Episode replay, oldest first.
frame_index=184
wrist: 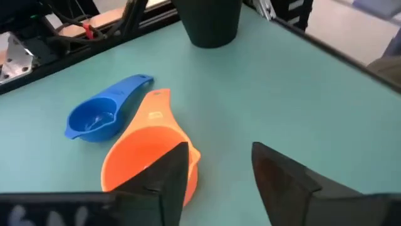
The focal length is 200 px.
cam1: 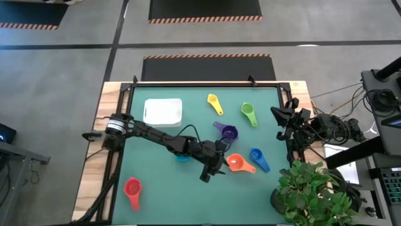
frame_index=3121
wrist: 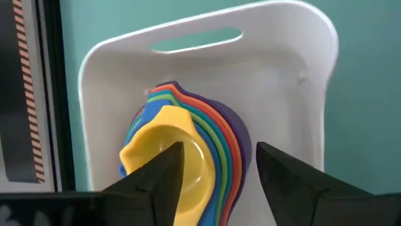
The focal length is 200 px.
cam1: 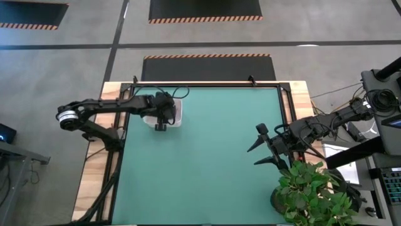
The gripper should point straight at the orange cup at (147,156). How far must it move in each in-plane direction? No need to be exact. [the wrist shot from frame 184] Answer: 6cm to the left and 5cm down.
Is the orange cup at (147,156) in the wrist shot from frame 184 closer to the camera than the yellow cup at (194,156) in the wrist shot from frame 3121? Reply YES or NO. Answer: NO.
